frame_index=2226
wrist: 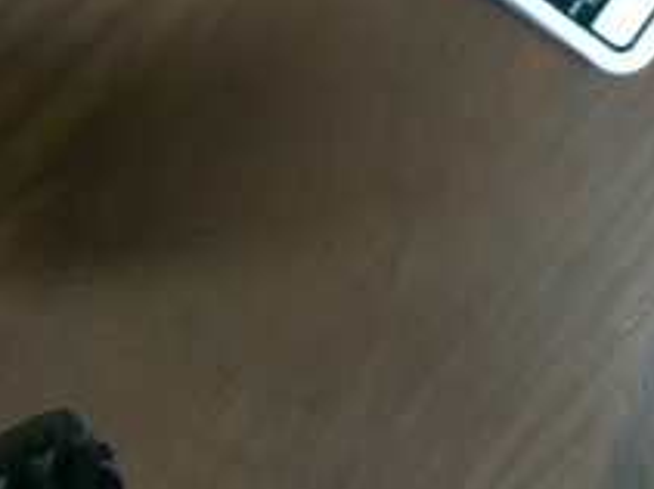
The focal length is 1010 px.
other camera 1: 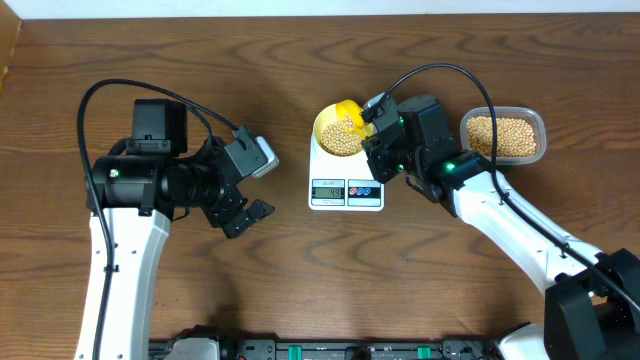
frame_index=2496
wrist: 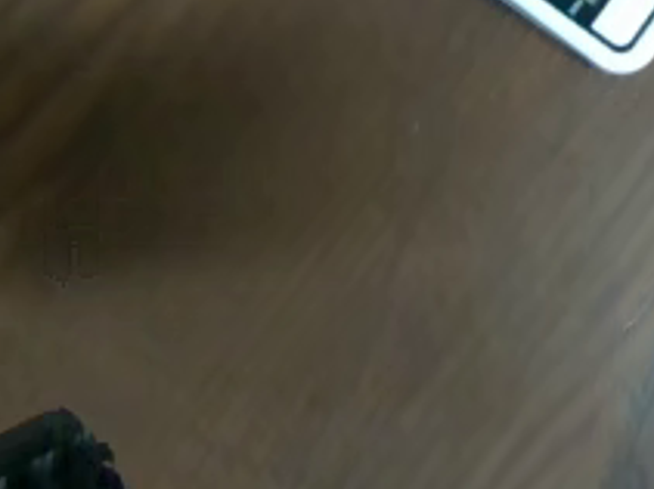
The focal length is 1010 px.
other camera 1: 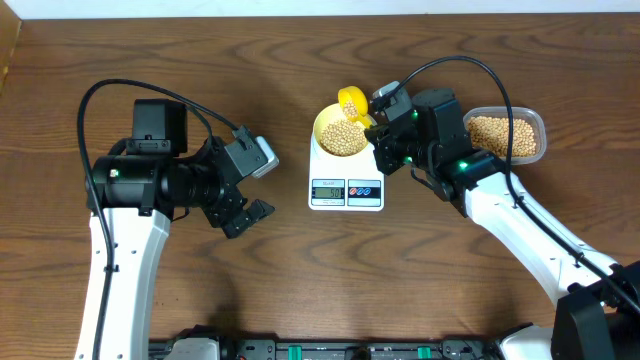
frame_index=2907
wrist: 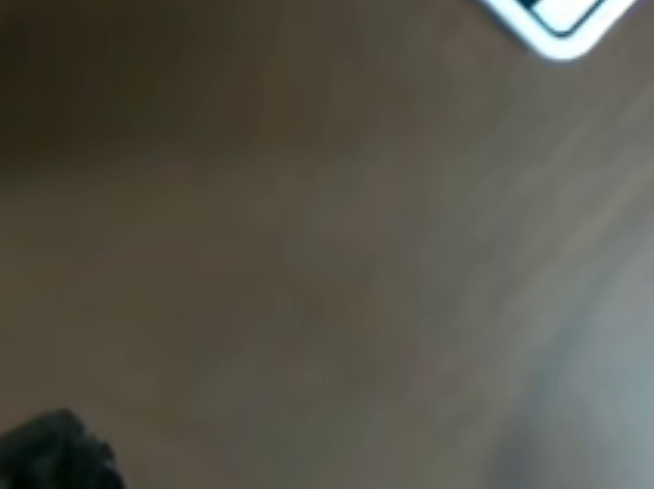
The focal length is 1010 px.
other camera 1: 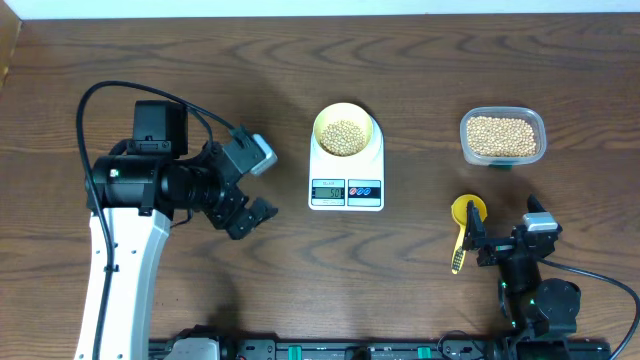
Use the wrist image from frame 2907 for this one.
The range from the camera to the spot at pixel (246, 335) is 32.2 centimetres.
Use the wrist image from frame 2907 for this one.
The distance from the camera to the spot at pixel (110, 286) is 32.6 centimetres.
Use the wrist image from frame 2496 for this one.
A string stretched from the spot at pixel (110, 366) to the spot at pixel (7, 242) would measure 5.0 centimetres.
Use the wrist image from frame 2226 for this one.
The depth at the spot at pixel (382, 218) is 32.3 centimetres.
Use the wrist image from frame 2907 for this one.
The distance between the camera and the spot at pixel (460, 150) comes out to 31.4 centimetres.
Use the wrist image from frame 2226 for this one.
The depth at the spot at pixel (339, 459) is 32.5 centimetres.
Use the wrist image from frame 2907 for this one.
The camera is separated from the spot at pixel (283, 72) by 32.0 centimetres.
